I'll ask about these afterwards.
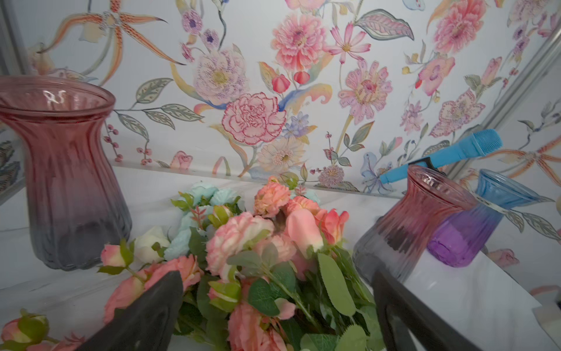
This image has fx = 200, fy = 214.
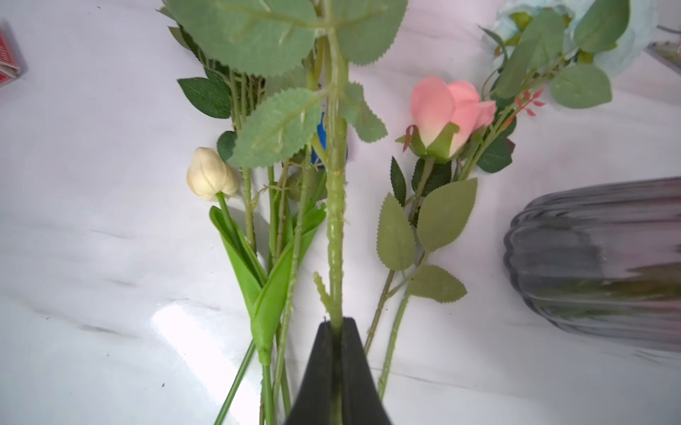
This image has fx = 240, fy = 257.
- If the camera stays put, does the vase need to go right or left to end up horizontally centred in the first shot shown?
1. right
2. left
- 1. right
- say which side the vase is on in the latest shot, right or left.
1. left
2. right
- 2. right
